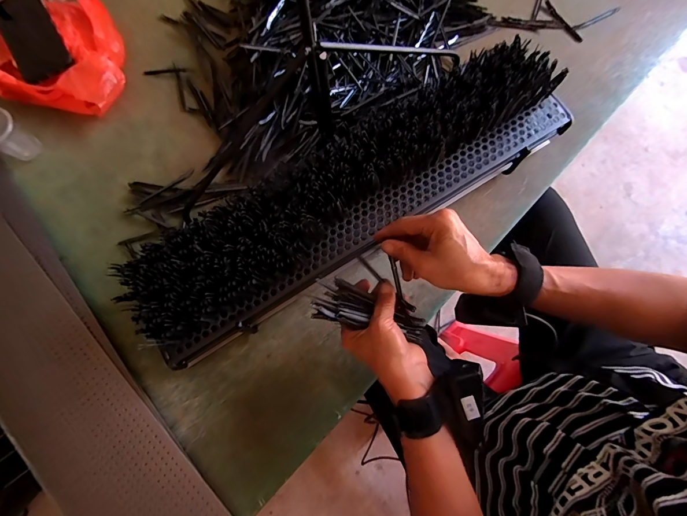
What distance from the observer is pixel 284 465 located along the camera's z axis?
411 mm

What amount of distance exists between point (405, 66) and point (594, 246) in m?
0.977

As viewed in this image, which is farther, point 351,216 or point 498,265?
point 351,216

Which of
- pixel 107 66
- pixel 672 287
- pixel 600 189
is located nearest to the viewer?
pixel 672 287

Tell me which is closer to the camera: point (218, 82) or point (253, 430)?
point (253, 430)

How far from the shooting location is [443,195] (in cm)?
42.3

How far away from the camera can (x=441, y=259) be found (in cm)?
31.1

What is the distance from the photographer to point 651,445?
10.22 inches

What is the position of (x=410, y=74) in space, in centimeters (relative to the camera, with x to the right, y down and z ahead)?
(10.6, -28.8, 51.7)

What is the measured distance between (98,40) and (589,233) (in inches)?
53.65

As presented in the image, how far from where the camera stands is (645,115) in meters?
1.098

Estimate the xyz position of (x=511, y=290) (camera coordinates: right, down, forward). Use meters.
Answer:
(0.158, 0.031, 0.310)

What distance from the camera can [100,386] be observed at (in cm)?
43.0

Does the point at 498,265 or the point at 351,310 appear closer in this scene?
the point at 498,265

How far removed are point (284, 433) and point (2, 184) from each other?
57.8cm

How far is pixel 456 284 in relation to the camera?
0.312 meters

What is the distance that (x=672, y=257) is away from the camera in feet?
3.339

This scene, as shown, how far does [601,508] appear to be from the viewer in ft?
0.800

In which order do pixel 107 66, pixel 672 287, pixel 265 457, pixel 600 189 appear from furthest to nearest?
pixel 600 189 > pixel 107 66 > pixel 265 457 > pixel 672 287

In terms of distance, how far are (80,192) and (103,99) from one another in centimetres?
14.9

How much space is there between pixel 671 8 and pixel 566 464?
2.335 feet

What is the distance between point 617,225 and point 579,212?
4.39 inches

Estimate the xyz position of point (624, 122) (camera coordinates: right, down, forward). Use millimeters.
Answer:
(939, -453, 1099)
